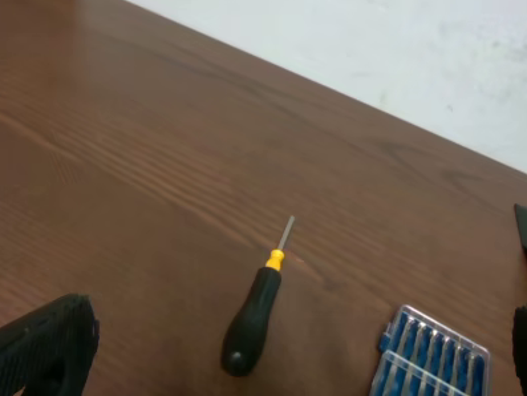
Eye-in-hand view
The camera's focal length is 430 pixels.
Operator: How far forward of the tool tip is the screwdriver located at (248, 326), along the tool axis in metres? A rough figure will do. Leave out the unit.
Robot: 0.12
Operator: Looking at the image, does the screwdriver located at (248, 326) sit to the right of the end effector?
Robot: No.
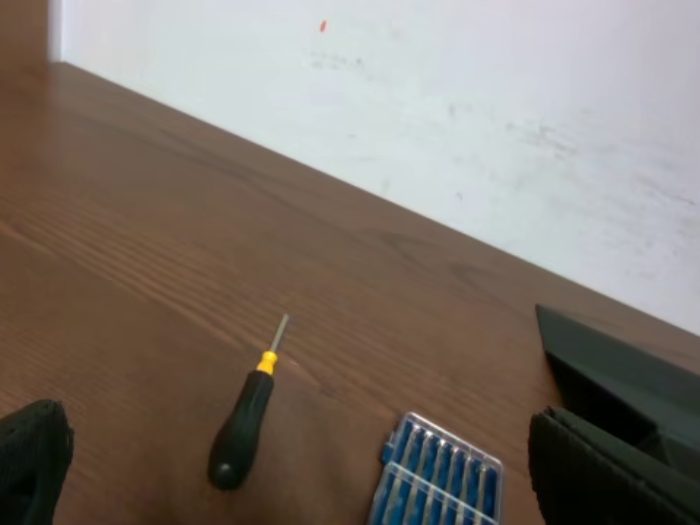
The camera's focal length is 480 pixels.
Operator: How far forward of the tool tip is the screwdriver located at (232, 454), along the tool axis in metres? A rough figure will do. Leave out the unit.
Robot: 0.11
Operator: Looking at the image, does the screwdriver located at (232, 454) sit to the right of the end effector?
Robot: No.
